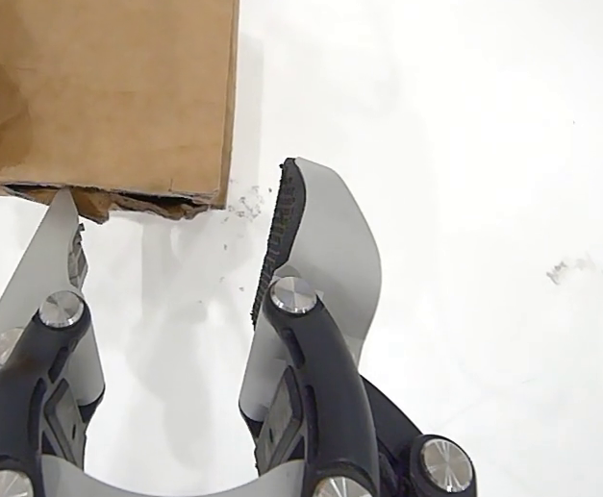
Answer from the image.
Prompt: What's the depth of the point at column 189, row 400 in this frame?
a) 20 cm
b) 10 cm
Response: a

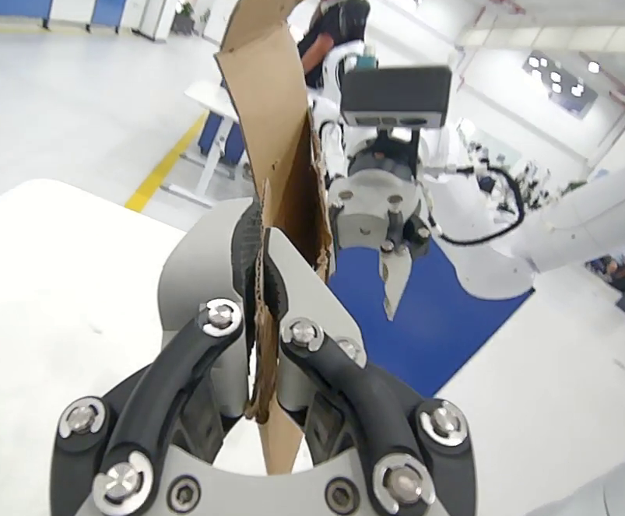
Prompt: What's the depth of the point at column 85, row 267 in this frame?
a) 48 cm
b) 75 cm
Response: a

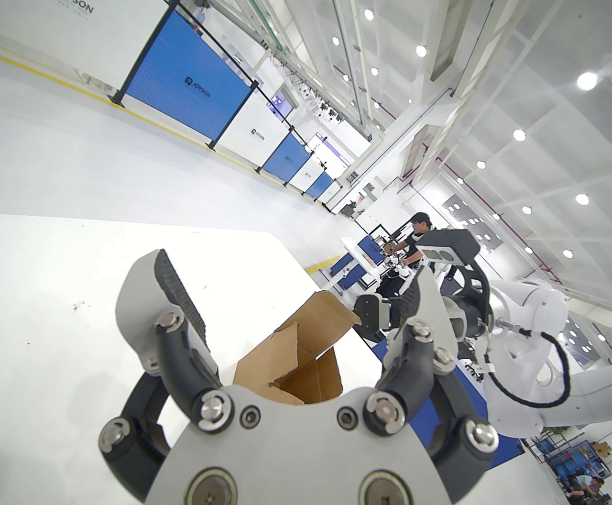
Prompt: What's the depth of the carton near column 307, row 354 in this frame?
a) 136 cm
b) 31 cm
c) 65 cm
Response: b

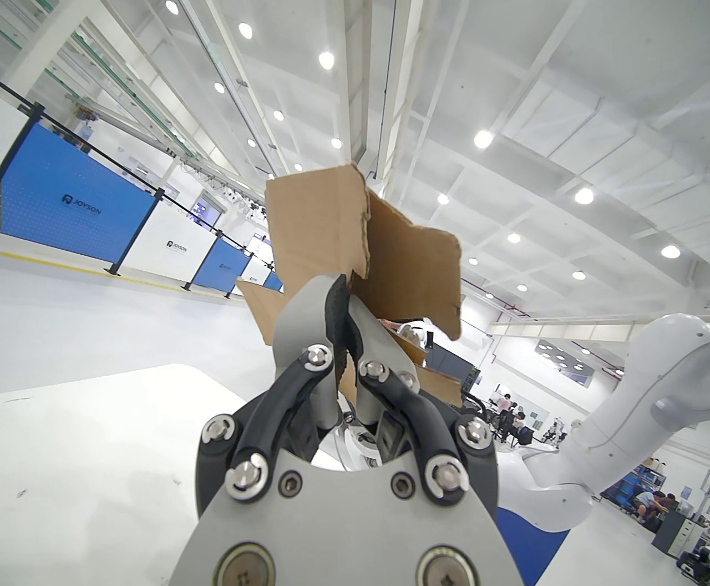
Prompt: What's the depth of the point at column 204, row 237 in this frame?
a) 710 cm
b) 422 cm
c) 2009 cm
d) 1194 cm
Response: b

